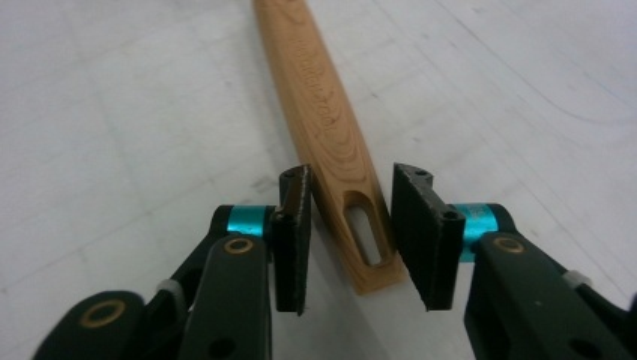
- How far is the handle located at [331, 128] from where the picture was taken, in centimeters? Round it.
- ~10 centimeters
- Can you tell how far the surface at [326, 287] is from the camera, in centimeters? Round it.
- ~10 centimeters
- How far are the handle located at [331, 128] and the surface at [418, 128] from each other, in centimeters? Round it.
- ~5 centimeters
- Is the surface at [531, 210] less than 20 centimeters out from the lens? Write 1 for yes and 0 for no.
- 1
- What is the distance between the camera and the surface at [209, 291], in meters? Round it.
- ~0.05 meters
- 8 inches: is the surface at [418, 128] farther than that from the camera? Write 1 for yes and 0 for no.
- 0
